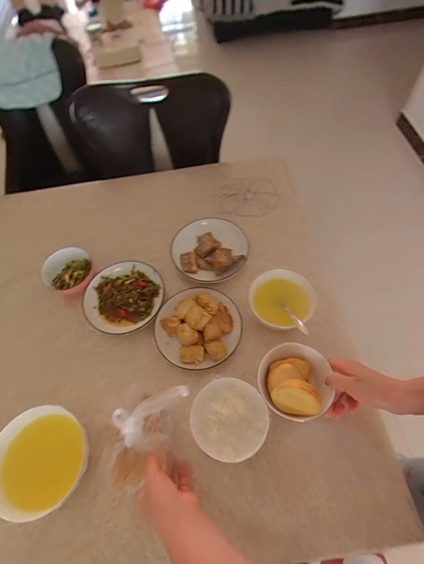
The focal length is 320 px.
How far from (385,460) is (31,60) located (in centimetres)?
139.5

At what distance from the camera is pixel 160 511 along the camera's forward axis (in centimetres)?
39.1

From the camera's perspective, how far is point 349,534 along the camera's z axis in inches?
19.02

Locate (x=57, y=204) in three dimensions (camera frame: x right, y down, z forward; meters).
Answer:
(-0.427, -0.213, 0.879)

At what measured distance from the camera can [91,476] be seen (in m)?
0.542

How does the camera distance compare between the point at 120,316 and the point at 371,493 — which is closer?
the point at 371,493

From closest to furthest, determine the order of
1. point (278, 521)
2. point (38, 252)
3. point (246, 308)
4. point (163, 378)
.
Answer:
point (278, 521)
point (163, 378)
point (246, 308)
point (38, 252)

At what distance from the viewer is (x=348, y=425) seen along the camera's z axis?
0.561 metres

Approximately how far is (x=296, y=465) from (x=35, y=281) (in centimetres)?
68.7

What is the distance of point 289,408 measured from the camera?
0.530 m

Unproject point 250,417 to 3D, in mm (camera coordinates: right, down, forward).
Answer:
(64, 224, 525)

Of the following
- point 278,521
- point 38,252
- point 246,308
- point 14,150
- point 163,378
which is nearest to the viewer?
point 278,521

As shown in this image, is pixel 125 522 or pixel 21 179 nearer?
pixel 125 522

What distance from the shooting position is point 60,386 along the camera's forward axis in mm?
628

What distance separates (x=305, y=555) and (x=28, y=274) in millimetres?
790

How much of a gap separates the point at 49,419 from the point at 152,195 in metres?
0.596

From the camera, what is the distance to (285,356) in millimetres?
578

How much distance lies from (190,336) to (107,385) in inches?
7.46

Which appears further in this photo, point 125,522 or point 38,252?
point 38,252

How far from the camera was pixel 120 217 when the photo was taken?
866 mm

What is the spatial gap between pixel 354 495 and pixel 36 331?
2.267 ft

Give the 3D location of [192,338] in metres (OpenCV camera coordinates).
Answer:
(-0.038, 0.109, 0.616)

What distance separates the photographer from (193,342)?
24.25 inches
